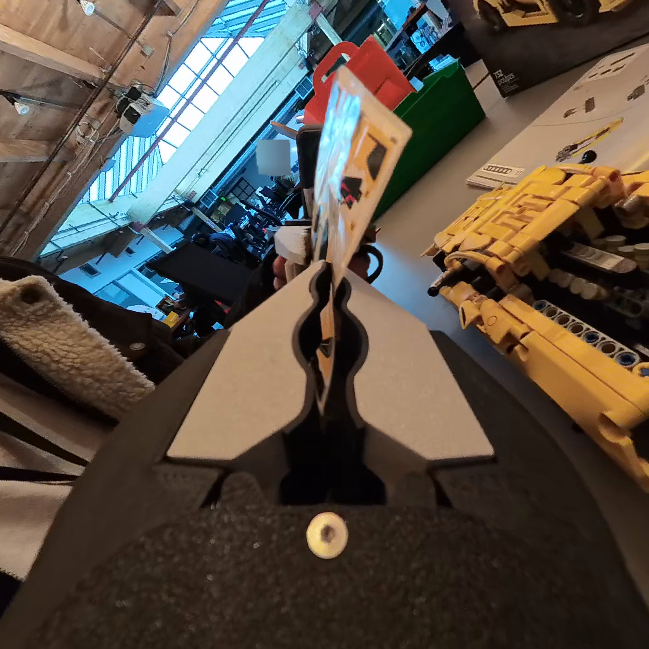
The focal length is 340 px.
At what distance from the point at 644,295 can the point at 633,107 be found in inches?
8.76

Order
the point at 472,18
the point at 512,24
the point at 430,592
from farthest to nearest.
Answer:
the point at 472,18 → the point at 512,24 → the point at 430,592

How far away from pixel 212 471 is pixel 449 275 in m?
0.212

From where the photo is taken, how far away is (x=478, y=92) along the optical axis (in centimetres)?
67.9

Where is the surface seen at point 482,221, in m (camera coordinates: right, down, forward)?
(0.099, -0.065, 0.205)

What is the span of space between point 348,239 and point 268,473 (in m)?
0.073

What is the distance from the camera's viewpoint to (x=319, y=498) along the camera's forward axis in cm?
22.7

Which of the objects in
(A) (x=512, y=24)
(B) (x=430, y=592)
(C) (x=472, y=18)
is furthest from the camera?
(C) (x=472, y=18)

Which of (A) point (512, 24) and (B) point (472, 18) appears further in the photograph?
(B) point (472, 18)

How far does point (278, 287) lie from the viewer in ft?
1.018

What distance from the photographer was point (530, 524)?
56 mm

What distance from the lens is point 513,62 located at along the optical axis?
467 mm

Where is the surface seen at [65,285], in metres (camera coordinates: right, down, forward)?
(-0.288, -0.044, 0.385)

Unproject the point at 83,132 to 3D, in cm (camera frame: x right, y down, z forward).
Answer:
(-311.4, -249.5, 432.5)

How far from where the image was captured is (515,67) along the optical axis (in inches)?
18.51

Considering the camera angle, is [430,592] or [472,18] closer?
[430,592]

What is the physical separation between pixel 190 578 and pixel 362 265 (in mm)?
292

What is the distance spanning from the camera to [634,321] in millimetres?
147

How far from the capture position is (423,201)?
507 millimetres

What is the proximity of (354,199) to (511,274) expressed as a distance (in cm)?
11.1

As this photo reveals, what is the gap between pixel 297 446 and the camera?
7.3 cm
